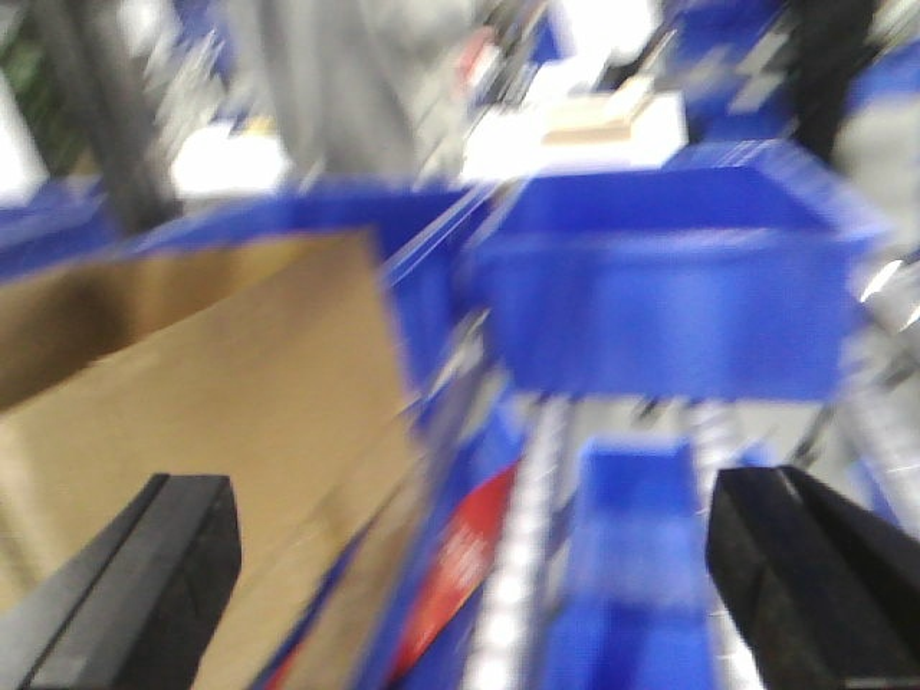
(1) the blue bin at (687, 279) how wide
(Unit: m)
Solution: 0.346
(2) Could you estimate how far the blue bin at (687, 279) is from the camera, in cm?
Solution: 63.7
